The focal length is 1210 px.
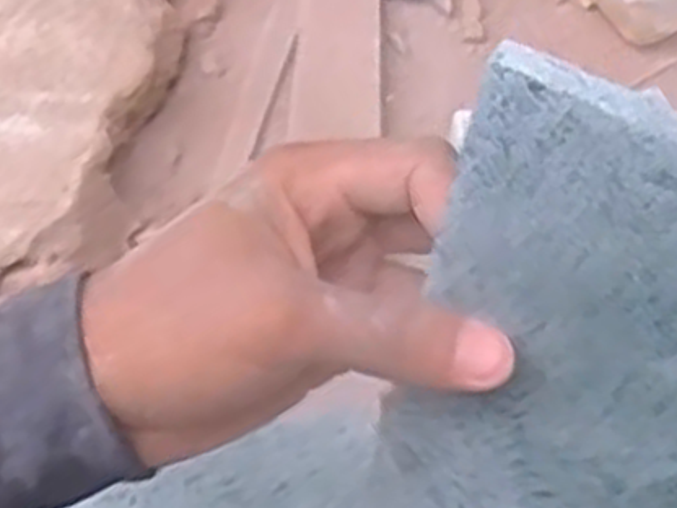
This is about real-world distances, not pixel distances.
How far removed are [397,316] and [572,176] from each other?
0.211 feet

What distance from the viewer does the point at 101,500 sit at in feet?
2.217

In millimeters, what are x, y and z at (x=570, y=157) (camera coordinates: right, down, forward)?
(51, -21, 263)

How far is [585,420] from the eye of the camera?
0.317 meters

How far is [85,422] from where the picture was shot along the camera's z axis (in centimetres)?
31.5

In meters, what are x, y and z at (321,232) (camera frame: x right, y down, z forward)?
(-0.005, -0.006, 0.328)

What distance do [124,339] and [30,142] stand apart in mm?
532

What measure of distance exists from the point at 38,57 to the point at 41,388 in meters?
0.573

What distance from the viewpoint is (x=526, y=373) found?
0.316 m

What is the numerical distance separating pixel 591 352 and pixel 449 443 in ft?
0.215

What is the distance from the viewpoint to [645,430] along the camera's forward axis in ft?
1.013

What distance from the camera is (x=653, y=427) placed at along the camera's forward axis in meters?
0.307

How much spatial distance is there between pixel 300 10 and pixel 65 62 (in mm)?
208

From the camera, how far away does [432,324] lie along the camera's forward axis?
307 mm

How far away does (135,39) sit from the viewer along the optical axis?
0.847 meters

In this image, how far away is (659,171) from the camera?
25.3 cm

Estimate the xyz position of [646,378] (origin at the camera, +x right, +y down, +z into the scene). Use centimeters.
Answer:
(7.5, 3.0, 29.6)

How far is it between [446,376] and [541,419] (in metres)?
0.035
